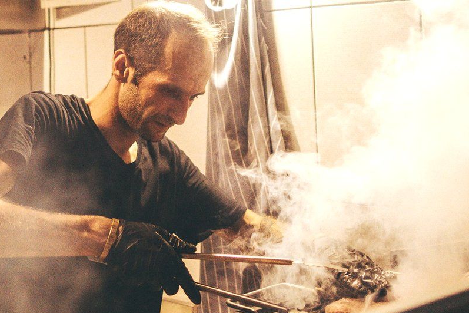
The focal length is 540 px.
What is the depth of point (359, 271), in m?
1.58
